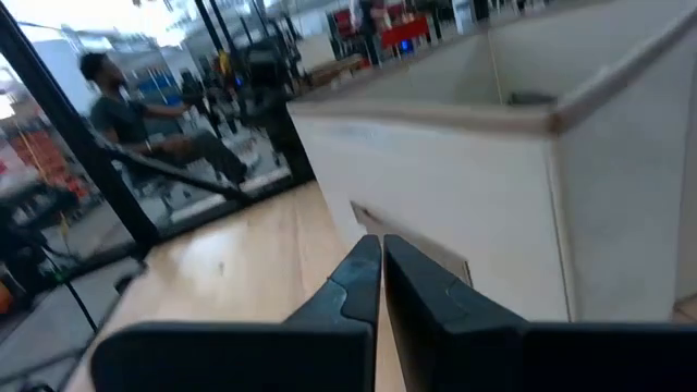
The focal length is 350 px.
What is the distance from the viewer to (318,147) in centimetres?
32.0

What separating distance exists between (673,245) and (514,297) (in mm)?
119

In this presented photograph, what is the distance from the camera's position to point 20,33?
0.614m

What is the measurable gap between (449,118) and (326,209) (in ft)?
1.530

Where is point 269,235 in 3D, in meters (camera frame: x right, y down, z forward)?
(-0.132, 0.067, 0.606)

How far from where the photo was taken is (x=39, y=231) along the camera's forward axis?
30.08 inches

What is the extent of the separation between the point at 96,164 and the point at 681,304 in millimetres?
860

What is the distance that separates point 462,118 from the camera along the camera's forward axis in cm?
16.4

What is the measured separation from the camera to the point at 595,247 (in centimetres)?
16.7

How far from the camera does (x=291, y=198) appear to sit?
28.74 inches

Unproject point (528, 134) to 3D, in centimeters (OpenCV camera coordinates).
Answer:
(7.2, -2.5, 13.9)

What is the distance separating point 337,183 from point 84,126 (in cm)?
61.0

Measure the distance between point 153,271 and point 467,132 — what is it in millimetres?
647

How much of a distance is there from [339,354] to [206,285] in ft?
1.789

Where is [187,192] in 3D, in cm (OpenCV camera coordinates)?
(-35.6, -0.9, 79.2)

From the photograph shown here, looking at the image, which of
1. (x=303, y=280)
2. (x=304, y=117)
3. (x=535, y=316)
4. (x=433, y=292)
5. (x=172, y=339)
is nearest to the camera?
(x=172, y=339)

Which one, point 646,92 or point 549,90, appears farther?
point 549,90

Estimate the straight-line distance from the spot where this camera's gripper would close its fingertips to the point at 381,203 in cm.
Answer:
16.3

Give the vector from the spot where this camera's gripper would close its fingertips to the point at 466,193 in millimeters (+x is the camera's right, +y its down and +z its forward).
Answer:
(52, -20, 76)

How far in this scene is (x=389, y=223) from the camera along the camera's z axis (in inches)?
10.95

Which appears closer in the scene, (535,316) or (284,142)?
(535,316)

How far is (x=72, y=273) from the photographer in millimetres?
754

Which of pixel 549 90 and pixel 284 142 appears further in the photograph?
pixel 284 142

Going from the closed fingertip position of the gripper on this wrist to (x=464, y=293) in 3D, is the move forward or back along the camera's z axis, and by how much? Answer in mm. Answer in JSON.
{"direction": "back", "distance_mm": 39}

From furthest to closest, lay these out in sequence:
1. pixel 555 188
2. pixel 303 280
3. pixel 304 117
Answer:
1. pixel 303 280
2. pixel 304 117
3. pixel 555 188

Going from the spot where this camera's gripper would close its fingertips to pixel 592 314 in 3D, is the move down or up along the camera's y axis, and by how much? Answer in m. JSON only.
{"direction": "down", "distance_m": 0.042}

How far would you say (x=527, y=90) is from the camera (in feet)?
1.398
